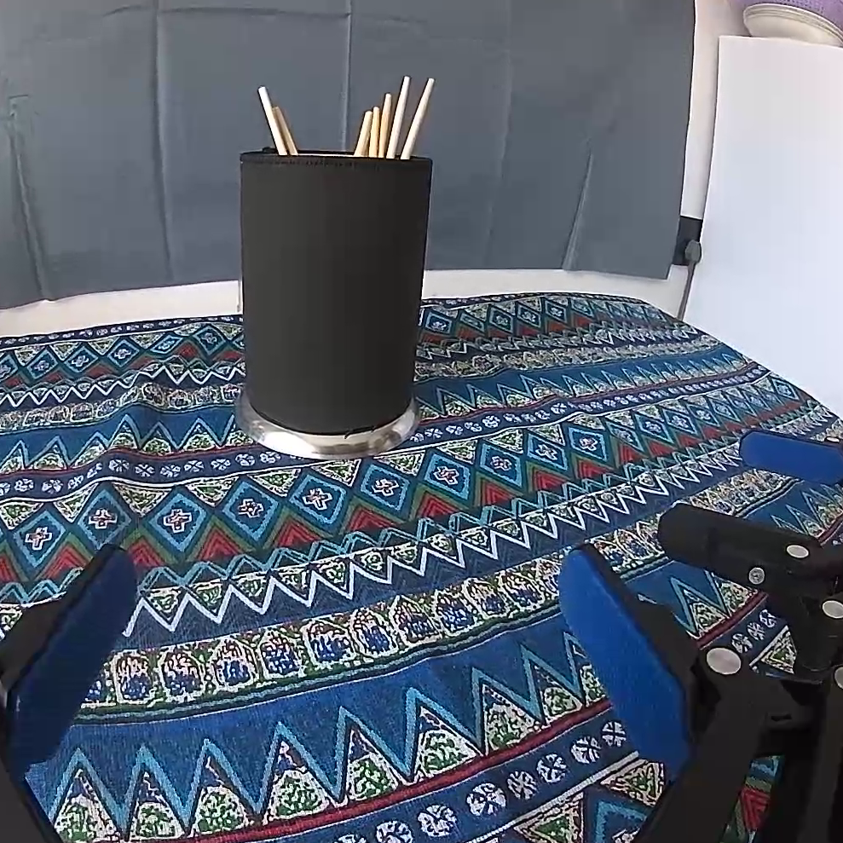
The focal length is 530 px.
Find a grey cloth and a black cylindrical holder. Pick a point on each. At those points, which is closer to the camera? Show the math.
Grey cloth: pixel (74, 21), depth ≈ 38.0 cm
Black cylindrical holder: pixel (335, 229), depth ≈ 24.8 cm
Comparison: 24.8 < 38.0
Closer: black cylindrical holder
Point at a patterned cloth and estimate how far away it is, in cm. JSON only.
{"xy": [344, 733], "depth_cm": 15.4}
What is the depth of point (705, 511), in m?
0.13
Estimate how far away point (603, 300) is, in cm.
59.4
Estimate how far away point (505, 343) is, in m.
0.47
